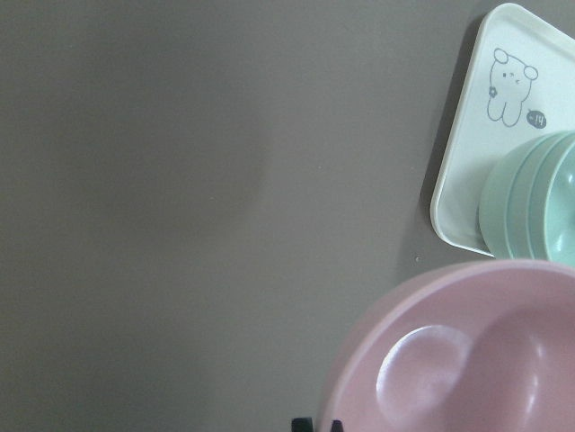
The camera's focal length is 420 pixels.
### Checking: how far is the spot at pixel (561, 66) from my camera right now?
Approximately 41.4 cm.

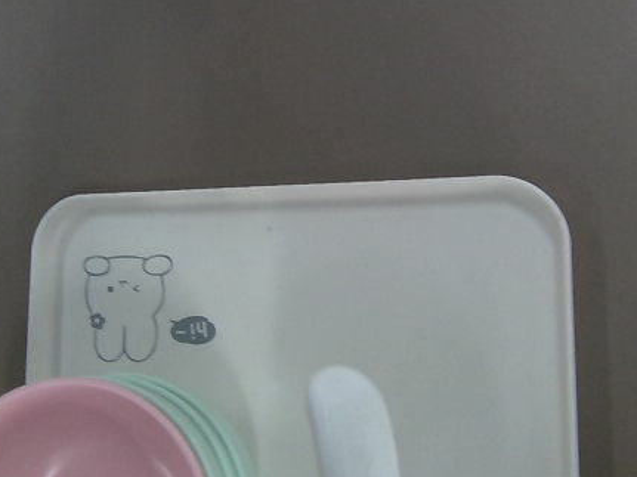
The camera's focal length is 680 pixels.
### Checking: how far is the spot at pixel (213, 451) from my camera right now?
Approximately 30.1 cm.

